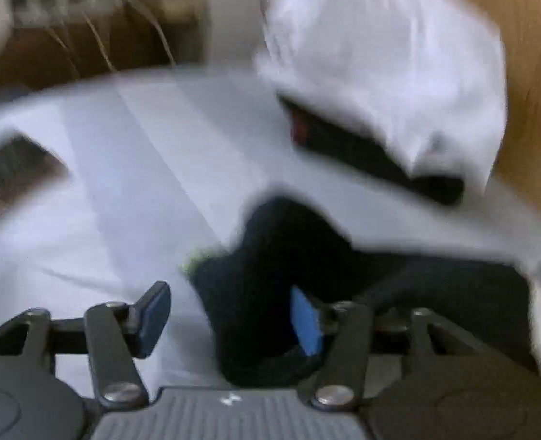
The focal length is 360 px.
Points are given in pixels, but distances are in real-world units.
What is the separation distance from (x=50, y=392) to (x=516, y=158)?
1.794ft

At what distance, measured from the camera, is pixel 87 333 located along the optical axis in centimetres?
7.8

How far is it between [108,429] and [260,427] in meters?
0.02

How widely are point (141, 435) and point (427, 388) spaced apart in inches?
1.98

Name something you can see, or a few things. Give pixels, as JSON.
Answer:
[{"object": "sleeve", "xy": [275, 251]}]

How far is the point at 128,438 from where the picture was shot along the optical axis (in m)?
0.04

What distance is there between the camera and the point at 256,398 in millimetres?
57

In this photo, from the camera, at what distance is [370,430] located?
50 mm

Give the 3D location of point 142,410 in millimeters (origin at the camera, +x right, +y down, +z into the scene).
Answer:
(-21, 32, 51)

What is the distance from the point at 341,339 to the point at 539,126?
0.48 metres

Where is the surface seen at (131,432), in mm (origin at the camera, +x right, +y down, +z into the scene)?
(-21, 33, 46)

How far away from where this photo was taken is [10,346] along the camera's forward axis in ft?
0.22

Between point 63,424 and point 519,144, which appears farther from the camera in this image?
point 519,144

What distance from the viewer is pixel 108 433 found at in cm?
4.4

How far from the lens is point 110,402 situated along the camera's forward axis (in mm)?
52

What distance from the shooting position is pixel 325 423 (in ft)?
0.17
